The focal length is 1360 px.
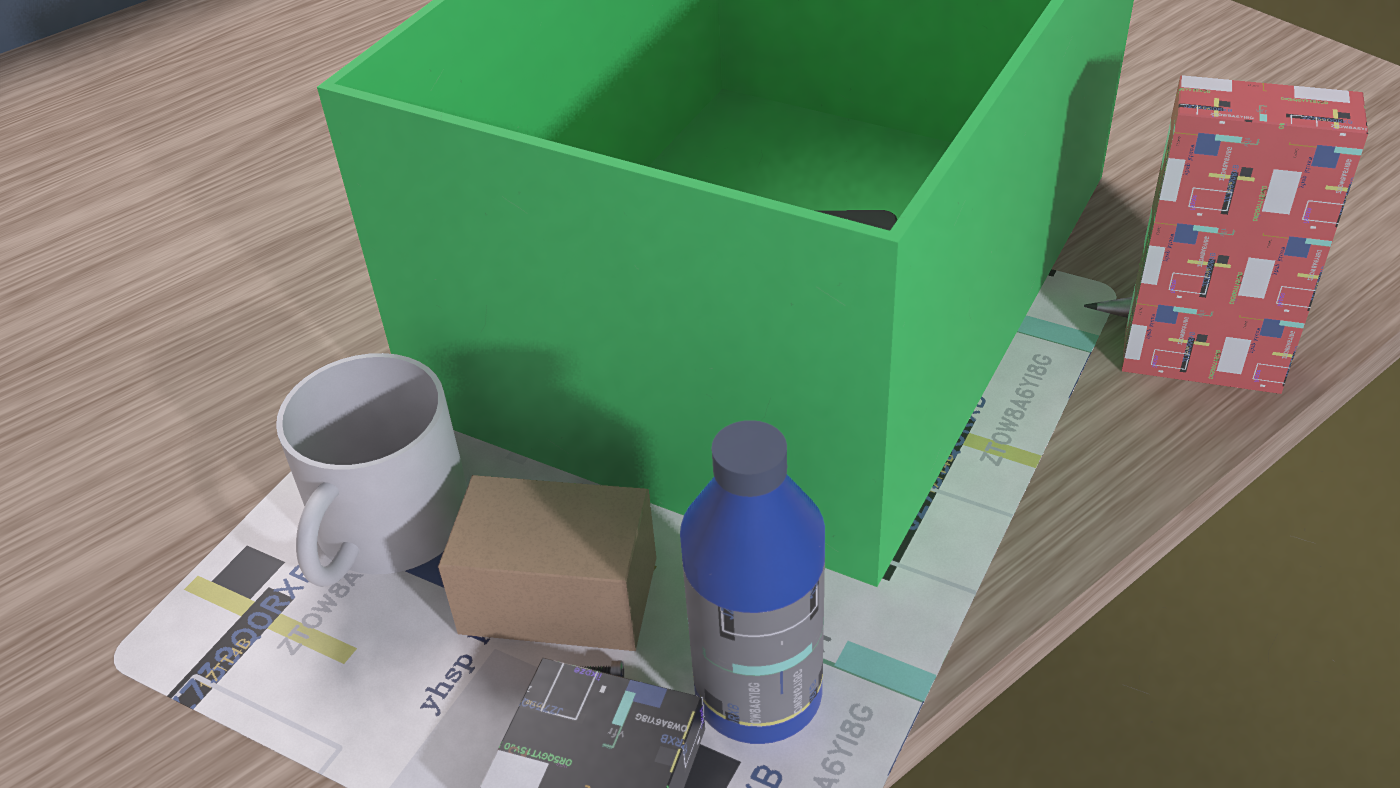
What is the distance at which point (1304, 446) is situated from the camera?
1.874 meters

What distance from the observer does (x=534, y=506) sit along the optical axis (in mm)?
674

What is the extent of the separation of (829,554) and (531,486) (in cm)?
15.6

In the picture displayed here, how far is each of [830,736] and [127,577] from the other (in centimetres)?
38.3

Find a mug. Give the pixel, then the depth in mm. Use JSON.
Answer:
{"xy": [380, 495], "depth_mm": 680}

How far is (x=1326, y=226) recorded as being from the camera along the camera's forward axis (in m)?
0.702

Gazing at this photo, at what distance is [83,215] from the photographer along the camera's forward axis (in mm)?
976

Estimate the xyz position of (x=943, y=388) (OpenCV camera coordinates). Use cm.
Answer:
(12.5, -0.3, 69.7)

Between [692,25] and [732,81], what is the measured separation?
0.077 meters

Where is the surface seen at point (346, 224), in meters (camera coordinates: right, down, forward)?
(-0.247, -0.118, 0.951)

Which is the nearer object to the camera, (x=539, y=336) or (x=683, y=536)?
(x=683, y=536)

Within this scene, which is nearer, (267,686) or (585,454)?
(267,686)

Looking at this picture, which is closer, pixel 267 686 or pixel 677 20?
pixel 267 686

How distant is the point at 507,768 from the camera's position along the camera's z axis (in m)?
0.599

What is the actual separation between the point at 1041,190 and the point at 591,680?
37.5 centimetres

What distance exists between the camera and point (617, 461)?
2.415 feet

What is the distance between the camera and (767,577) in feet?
1.814

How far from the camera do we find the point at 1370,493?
1807mm

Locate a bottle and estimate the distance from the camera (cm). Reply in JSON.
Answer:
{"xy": [754, 589], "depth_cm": 55.5}
